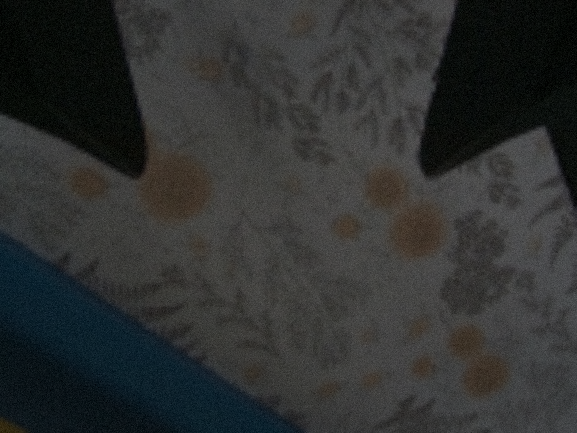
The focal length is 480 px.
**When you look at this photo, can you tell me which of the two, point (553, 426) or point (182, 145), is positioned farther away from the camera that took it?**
point (553, 426)

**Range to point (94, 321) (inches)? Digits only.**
12.7

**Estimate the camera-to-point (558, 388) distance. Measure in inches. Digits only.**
15.9

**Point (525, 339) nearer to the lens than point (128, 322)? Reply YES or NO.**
NO

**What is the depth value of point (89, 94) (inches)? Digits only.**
4.1

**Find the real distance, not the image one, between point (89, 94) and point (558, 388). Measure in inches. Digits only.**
17.3

